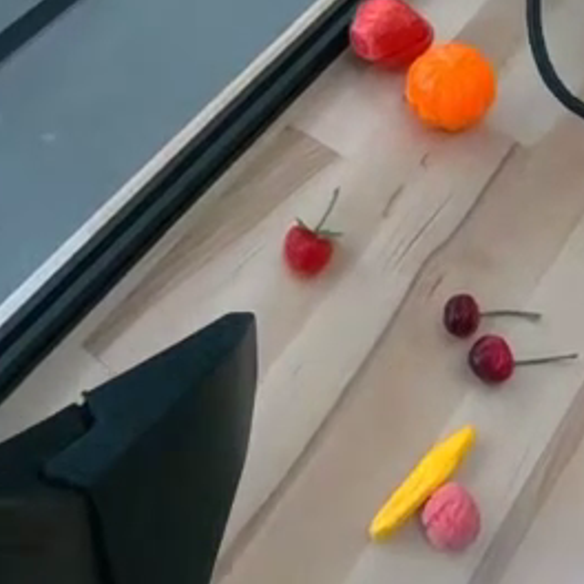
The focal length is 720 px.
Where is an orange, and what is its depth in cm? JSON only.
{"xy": [450, 85], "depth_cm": 41.0}
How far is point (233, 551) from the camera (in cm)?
31.8
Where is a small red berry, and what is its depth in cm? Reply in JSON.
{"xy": [308, 246], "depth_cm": 37.5}
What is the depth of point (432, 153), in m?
0.424
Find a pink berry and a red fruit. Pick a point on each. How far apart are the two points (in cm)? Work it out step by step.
Pink berry: at (450, 520), depth: about 30.6 cm
Red fruit: at (390, 29), depth: about 42.9 cm
Offset in the image plane: about 24.4 cm
Depth offset = 42.9 - 30.6 = 12.3 cm
Straight-line distance = sqrt(offset in the image plane^2 + depth offset^2) = sqrt(24.4^2 + 12.3^2) = 27.3 cm
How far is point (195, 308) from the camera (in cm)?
37.6
